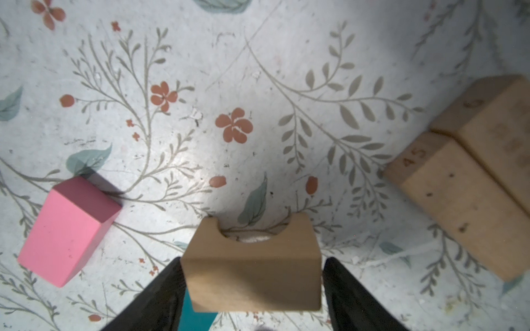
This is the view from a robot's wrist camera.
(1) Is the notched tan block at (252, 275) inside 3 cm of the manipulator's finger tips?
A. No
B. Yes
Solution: B
